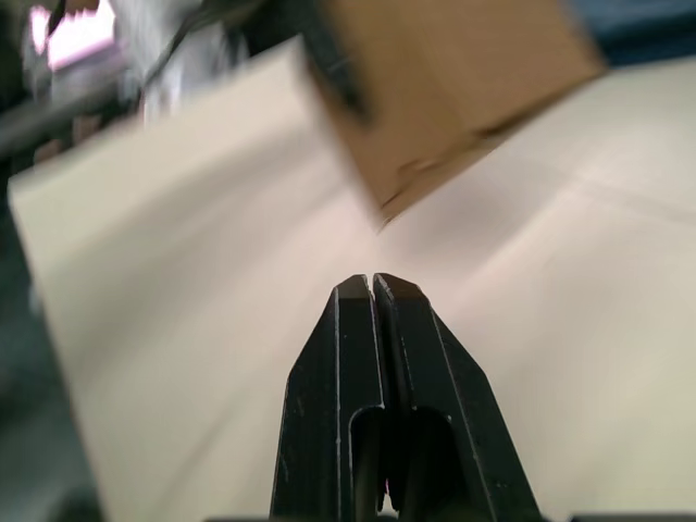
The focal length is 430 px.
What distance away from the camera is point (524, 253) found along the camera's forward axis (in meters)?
0.256

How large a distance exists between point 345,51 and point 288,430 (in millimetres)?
145

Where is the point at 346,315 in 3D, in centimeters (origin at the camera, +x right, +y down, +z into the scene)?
(0.0, 1.0, 7.6)

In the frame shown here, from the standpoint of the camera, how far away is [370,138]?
16.3 cm

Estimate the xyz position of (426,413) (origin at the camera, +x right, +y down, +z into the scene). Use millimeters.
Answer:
(11, 22, 61)

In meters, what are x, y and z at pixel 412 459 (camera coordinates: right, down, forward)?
(0.010, 0.030, 0.064)

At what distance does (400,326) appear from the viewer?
0.072 metres

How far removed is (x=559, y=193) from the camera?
0.912ft

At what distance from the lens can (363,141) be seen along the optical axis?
0.539ft

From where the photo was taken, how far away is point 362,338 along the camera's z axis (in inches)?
2.79

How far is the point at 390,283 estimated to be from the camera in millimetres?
89

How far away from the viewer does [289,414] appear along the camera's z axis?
6.2 cm

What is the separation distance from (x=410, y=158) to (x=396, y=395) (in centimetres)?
11.0

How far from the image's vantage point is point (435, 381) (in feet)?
0.209
